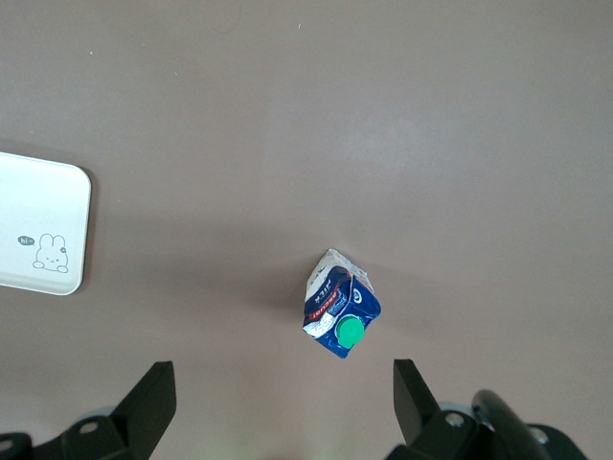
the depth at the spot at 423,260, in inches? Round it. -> 24 inches.
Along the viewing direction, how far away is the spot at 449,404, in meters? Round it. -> 0.63 meters.
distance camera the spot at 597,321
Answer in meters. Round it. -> 0.61 meters.
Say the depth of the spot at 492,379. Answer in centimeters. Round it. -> 63 centimeters.
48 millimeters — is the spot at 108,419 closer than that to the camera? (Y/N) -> N.
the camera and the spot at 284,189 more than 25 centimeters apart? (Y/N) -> Y.
